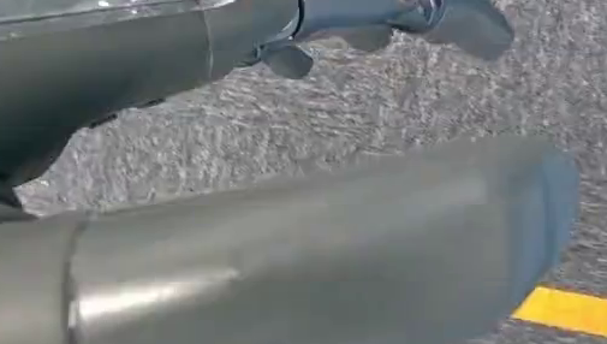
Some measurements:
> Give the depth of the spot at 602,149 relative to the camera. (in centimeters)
Around 45.8 centimeters.
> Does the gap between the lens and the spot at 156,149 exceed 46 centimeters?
Yes.
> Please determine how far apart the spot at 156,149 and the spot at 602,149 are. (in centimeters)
Around 45.7 centimeters.
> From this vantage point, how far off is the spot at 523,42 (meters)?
Around 0.496 meters.
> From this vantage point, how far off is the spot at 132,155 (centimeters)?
Around 59.8 centimeters.
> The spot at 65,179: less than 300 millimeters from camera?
No.
